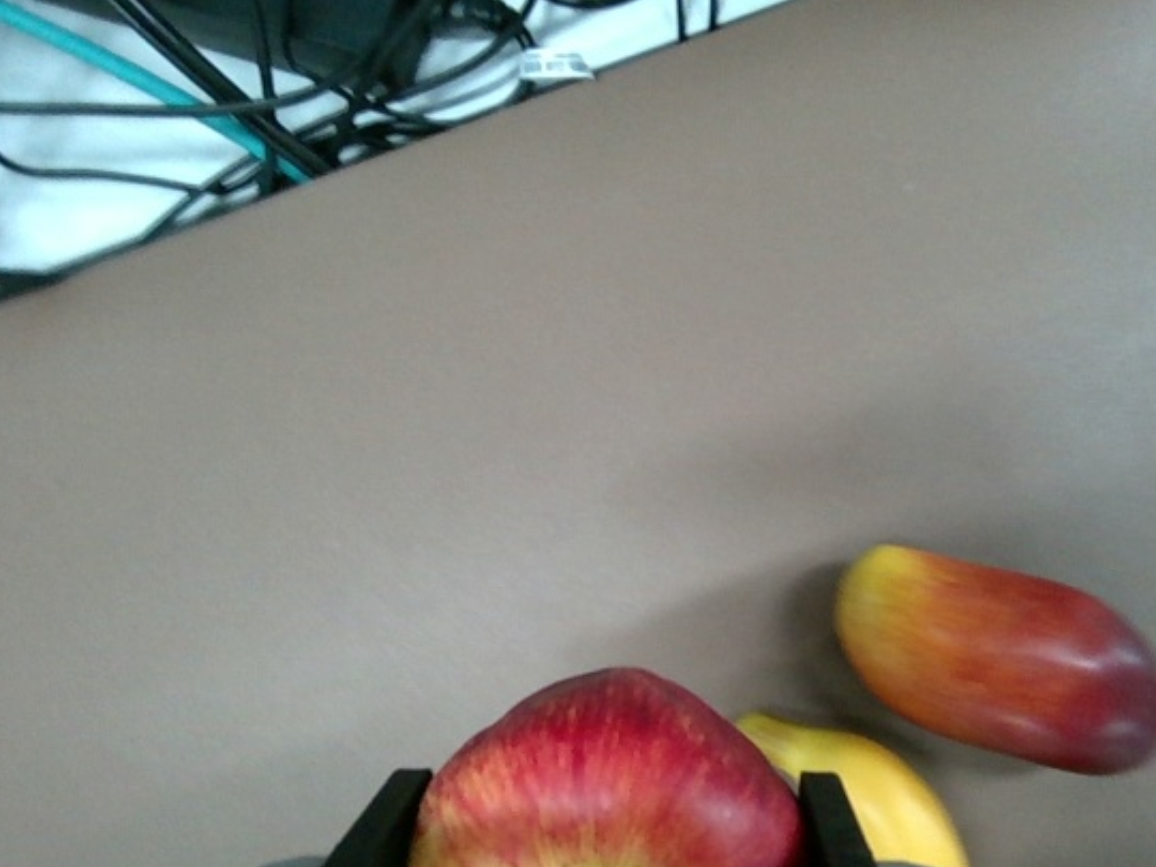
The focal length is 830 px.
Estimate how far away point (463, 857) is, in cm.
12.6
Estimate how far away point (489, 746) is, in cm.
13.6
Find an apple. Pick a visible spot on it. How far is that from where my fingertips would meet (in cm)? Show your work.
Where the fingertips would meet: pixel (614, 832), depth ≈ 16.4 cm
Apple: pixel (606, 842), depth ≈ 12.4 cm
Ahead = object depth - fingertip depth = 12.4 - 16.4 = -4.0 cm
Right of the fingertips ≈ 0.1 cm
Down from the fingertips ≈ -1.4 cm
Straight-line distance = √(ahead² + right² + down²) = √((-4.0)² + 0.1² + (-1.4)²) = 4.2 cm
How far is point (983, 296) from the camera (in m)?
0.335
